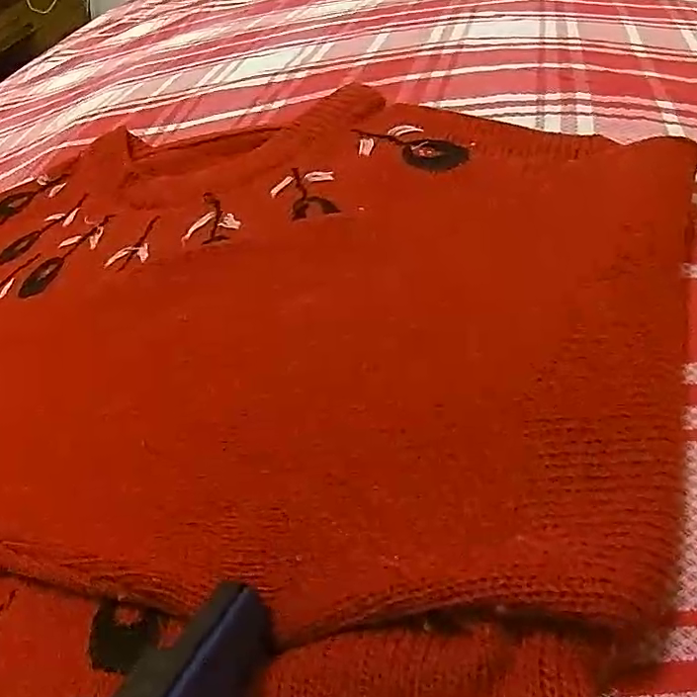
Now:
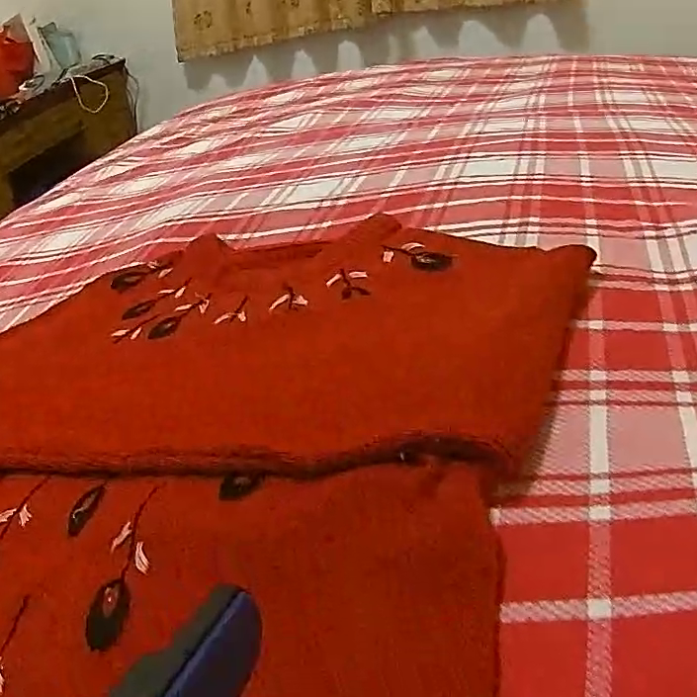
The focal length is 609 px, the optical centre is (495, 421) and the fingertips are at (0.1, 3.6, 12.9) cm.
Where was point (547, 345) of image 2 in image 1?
[665, 319]
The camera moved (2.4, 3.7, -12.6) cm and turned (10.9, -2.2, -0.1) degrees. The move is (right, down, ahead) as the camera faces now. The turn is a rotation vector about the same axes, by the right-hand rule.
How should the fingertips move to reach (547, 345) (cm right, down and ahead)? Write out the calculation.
In image 1: (665, 319)
Lens distortion: small
Without the rotation = (665, 319) rotated by (-10.9, 2.2, 0.1) degrees = (688, 436)
Parallax in x = 688 − 547 = 141 px
Pixels from centre = 688 − 495 = 193 px
Depth = (focal length × move right − pixels from centre × move ahead) ÷ parallax = (609 × 2.4 − 193 × (-12.6)) ÷ 141 = (1461.6 − (-2431.8)) ÷ 141 = 3893.4 ÷ 141 = 27.6 cm
Right of the camera = (x − centre x) × depth ÷ focal length = (547 − 495) × 27.6 ÷ 609 = 2.4 cm
Down from the camera = (y − centre y) × depth ÷ focal length = (345 − 421) × 27.6 ÷ 609 = -3.4 cm
Offset = (right, down, depth) − fingertips = (2.4, -3.4, 27.6) − (0.1, 3.6, 12.9) = (2.3, -7.0, 14.7) cm
Is that point where the fingertips would close? no
